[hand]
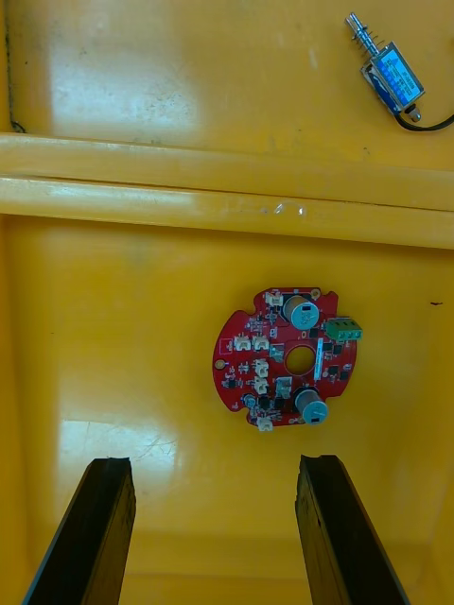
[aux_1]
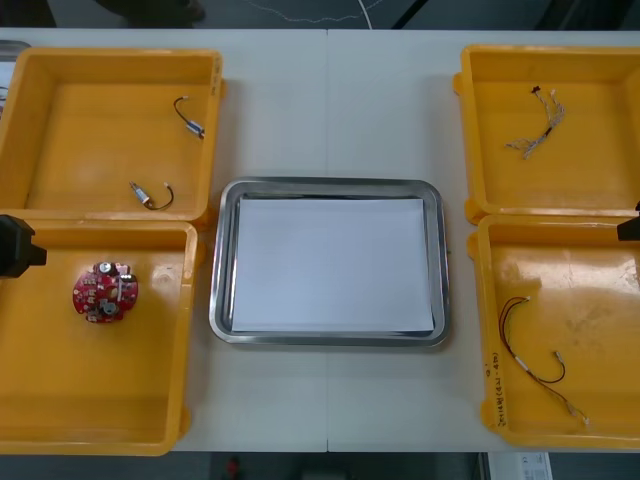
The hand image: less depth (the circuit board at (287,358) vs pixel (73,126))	Pixel (73,126).
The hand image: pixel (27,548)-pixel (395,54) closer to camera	Pixel (395,54).
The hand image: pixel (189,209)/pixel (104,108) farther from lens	Pixel (104,108).
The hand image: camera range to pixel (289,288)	21.5 cm.
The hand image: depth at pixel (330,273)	22.0 cm.
